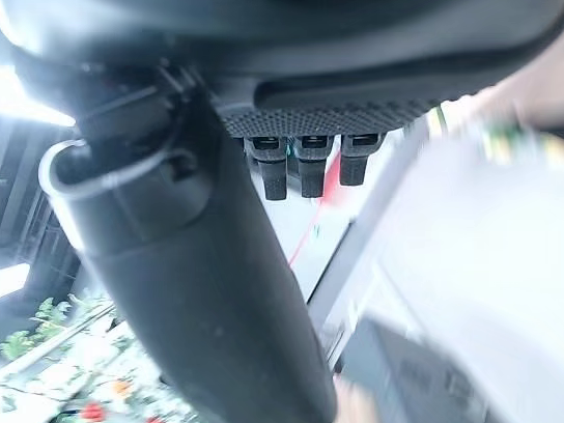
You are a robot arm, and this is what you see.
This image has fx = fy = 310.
Operator: What depth does the camera see point (154, 78) at? I need it in metres.
Robot: 0.054
Operator: I'd like the distance from the camera to point (85, 41). I need it in metres.
Robot: 0.050
Operator: Estimate the camera's range to point (479, 0). I need it in metres.
Robot: 0.052
Operator: Tell me the distance from the viewpoint to point (436, 41). I need it in metres.
Robot: 0.055
Operator: Looking at this photo, is point (311, 110) farther from the camera than point (323, 396)?
Robot: No
Operator: Less than 0.094 m between the lens and point (203, 90)?
Robot: Yes
Operator: Measure how far point (311, 110) and point (479, 0) are from each other. I need it in metres.
Robot: 0.035
